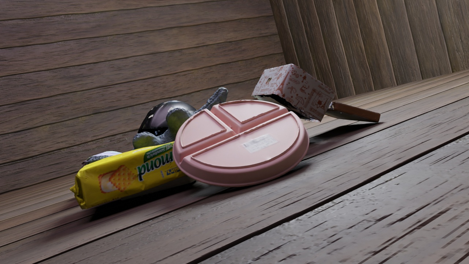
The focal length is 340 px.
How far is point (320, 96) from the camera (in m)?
0.767
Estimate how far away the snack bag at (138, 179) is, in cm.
63.2
